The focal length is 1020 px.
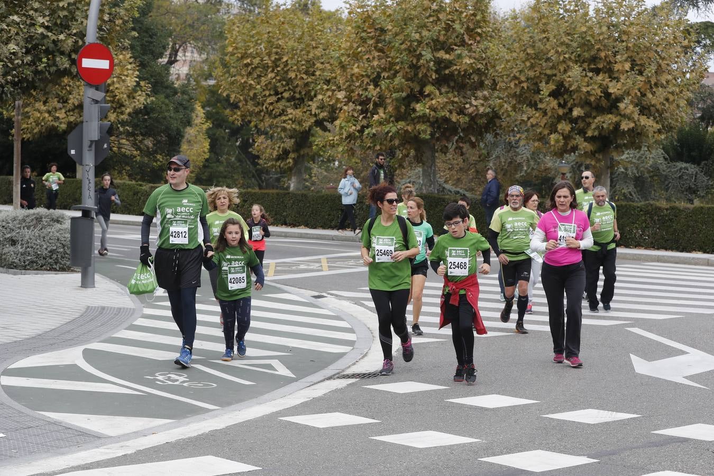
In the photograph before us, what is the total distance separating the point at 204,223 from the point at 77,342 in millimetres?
2103

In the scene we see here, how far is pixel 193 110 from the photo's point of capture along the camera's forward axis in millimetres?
56375

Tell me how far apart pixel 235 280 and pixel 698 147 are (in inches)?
1346

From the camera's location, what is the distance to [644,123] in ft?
81.1

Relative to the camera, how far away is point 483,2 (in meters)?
27.6

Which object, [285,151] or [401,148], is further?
[285,151]

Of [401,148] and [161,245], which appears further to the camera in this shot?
[401,148]

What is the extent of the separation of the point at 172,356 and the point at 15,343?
1.61 m

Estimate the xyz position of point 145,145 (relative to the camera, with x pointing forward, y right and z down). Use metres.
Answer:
(53.72, -11.17, -4.87)

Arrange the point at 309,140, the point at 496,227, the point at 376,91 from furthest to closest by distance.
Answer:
the point at 309,140 → the point at 376,91 → the point at 496,227

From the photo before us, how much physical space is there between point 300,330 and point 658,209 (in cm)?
1465

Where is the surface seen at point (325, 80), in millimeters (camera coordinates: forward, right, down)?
(32812, -1031, -5085)

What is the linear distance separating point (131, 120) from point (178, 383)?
143 ft

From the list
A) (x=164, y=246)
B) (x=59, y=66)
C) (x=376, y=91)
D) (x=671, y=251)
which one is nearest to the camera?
(x=164, y=246)

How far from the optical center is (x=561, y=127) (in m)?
25.6

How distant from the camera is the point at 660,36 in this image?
84.4 ft

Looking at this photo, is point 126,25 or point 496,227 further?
point 126,25

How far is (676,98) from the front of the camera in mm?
25703

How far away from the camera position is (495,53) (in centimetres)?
2739

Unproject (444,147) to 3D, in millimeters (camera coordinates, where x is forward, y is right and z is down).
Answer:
(30062, 2567, -2661)

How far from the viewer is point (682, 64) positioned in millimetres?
26656

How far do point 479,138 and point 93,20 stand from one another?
1695 centimetres

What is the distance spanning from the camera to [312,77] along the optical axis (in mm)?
33188
